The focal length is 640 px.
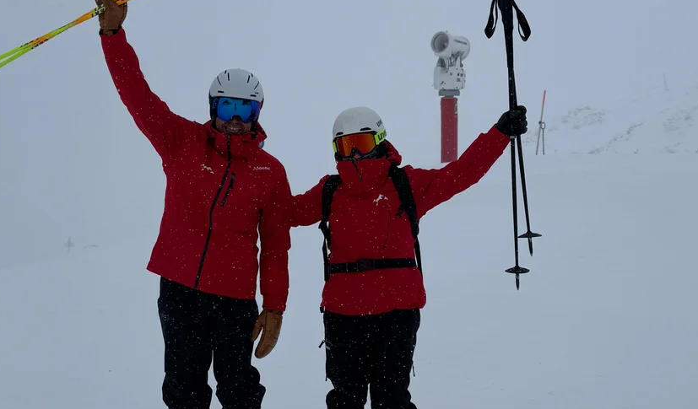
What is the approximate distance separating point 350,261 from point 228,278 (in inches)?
26.0

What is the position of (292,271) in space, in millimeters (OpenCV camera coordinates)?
(-792, 933, 9063)

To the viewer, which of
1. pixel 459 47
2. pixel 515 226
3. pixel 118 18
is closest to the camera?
pixel 118 18

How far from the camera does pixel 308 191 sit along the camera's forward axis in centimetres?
372

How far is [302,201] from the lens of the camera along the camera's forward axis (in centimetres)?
367

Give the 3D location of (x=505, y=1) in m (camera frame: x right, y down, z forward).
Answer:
(1.02, -1.33, 4.13)

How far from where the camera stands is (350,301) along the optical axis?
3.45 metres

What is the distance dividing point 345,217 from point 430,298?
427cm

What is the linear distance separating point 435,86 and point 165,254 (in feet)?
36.9

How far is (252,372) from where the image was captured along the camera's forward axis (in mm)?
3624

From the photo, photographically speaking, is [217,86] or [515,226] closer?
[217,86]

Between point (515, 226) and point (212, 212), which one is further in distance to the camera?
point (515, 226)

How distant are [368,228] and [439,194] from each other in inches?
18.0

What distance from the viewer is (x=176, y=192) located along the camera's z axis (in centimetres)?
350

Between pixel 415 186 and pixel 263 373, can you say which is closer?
pixel 415 186

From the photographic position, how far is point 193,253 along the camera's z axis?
3421 mm

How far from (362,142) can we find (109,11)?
148cm

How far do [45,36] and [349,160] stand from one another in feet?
6.46

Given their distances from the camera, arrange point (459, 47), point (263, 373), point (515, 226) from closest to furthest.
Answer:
point (515, 226) → point (263, 373) → point (459, 47)

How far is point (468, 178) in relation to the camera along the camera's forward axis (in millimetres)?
3594

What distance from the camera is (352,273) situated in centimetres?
349

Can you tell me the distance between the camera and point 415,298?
3477mm

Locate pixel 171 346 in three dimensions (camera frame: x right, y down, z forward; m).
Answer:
(-0.95, 0.76, 3.48)
